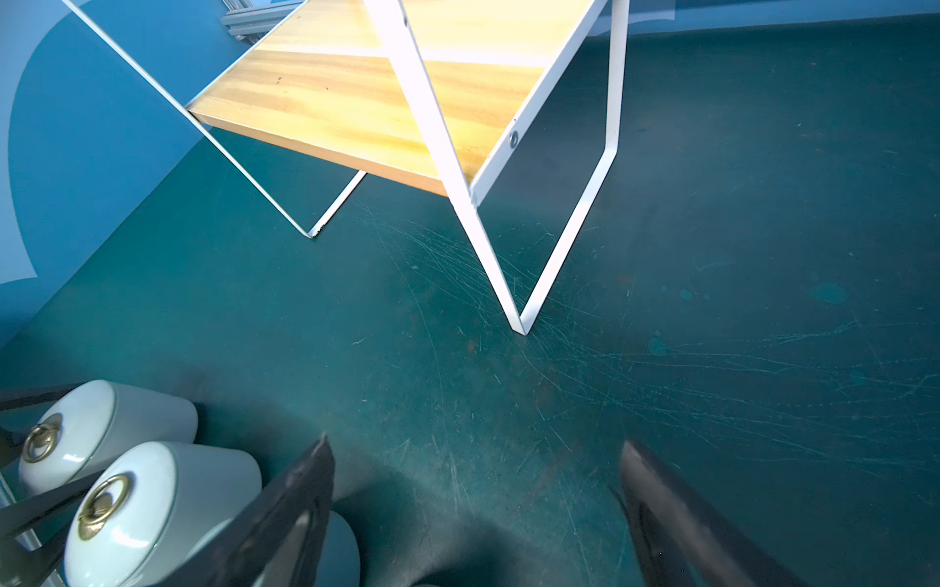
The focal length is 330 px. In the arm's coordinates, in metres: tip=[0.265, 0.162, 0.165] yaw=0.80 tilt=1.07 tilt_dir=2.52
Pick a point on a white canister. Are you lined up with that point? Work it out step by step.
White canister: pixel (171, 487)
Going straight down, the gripper lands at: (530, 496)
Gap right in the picture ≈ -0.211 m
Gap up in the picture ≈ 0.000 m
Picture right, in the arm's axes = (cos(yaw), sin(yaw)) = (cos(0.80), sin(0.80)) = (0.697, 0.717)
Picture up, in the arm's axes = (-sin(yaw), cos(yaw)) = (-0.717, 0.697)
Move = gap right * picture right + gap up * picture up = -0.211 * (0.697, 0.717) + 0.000 * (-0.717, 0.697) = (-0.147, -0.151) m
Goal = tip + move = (0.265, 0.162) + (-0.147, -0.151) = (0.118, 0.011) m
Length of the move = sqrt((-0.147)^2 + (-0.151)^2) = 0.211 m
Lined up (within 0.02 m)? 0.211 >= 0.02, so no
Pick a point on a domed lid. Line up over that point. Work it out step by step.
Domed lid: pixel (122, 516)
Going straight down, the gripper lands at: (530, 496)
Gap right in the picture ≈ -0.227 m
Gap up in the picture ≈ -0.014 m
Picture right, in the arm's axes = (cos(yaw), sin(yaw)) = (cos(0.80), sin(0.80)) = (0.697, 0.717)
Picture up, in the arm's axes = (-sin(yaw), cos(yaw)) = (-0.717, 0.697)
Move = gap right * picture right + gap up * picture up = -0.227 * (0.697, 0.717) + (-0.014) * (-0.717, 0.697) = (-0.148, -0.173) m
Goal = tip + move = (0.265, 0.162) + (-0.148, -0.173) = (0.117, -0.011) m
Length of the move = sqrt((-0.148)^2 + (-0.173)^2) = 0.228 m
Lined up before moving (within 0.02 m)? 0.228 >= 0.02, so no
